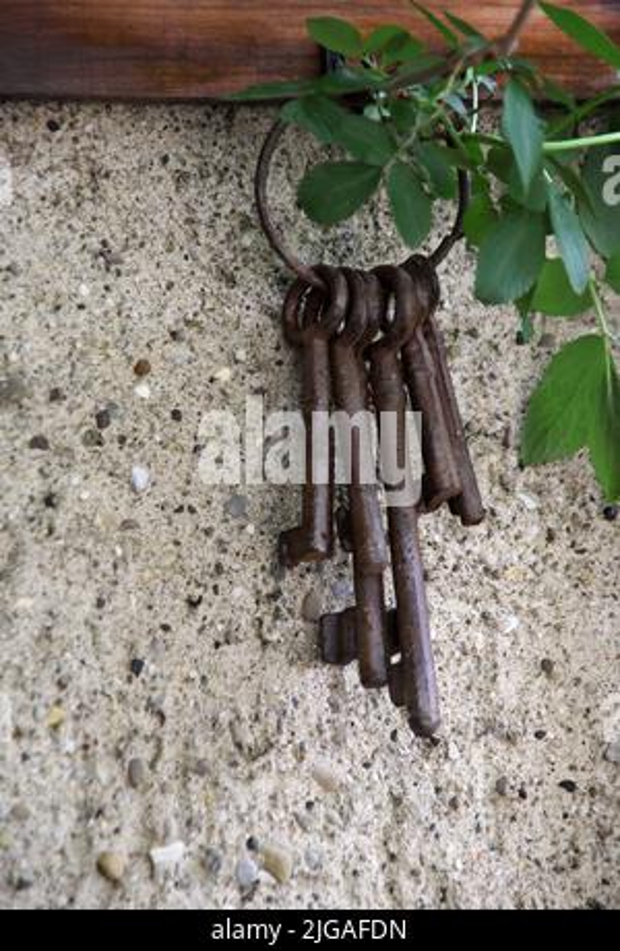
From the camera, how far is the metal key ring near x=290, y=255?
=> approx. 0.549m
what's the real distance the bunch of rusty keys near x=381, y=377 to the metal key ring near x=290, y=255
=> approx. 0.047m
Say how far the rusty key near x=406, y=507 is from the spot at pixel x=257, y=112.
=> approx. 0.139m
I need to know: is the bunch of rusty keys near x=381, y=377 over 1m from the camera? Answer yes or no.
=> no
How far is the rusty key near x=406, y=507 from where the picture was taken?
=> approx. 0.540m
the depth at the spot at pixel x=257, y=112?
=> approx. 0.577m
